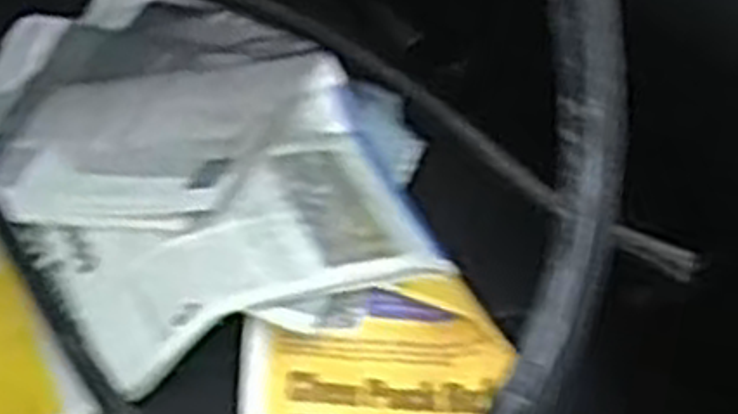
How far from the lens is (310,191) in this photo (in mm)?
670

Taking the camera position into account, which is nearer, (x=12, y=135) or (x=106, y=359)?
(x=106, y=359)

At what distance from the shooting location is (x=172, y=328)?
23.42 inches

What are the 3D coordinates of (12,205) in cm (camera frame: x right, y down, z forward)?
(-18.5, -0.1, 67.3)

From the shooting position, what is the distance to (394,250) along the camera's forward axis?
2.060 feet

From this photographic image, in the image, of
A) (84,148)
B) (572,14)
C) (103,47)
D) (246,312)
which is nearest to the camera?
(572,14)

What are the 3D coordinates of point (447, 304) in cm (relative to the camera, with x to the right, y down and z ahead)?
(3.8, 4.6, 63.2)

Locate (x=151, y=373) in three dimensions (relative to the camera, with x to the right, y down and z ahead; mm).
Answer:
(-99, 76, 598)

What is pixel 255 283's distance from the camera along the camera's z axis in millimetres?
604

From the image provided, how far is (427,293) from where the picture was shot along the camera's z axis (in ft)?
2.06

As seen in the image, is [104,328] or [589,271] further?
[104,328]

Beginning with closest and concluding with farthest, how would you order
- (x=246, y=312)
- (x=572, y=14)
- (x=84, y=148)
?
(x=572, y=14) → (x=246, y=312) → (x=84, y=148)

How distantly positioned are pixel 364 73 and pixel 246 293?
262 mm

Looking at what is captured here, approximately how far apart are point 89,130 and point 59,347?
12.6cm

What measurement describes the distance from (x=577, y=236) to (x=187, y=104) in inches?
10.65

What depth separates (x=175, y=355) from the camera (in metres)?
0.60

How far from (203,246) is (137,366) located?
0.07 m

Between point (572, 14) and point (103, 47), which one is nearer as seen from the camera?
point (572, 14)

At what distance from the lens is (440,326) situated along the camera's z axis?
0.64 metres

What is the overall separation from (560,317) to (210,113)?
0.838 ft

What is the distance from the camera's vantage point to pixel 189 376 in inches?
23.89

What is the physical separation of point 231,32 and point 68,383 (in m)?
0.34

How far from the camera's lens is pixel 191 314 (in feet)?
1.96
